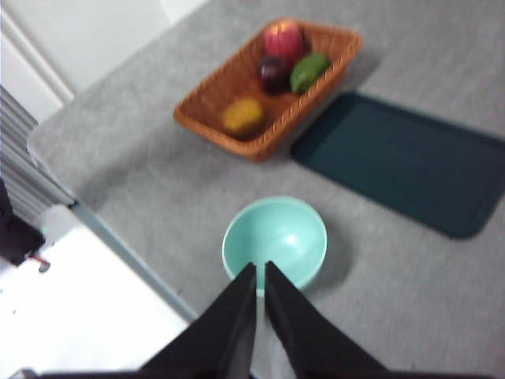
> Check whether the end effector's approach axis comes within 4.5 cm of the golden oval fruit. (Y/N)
Y
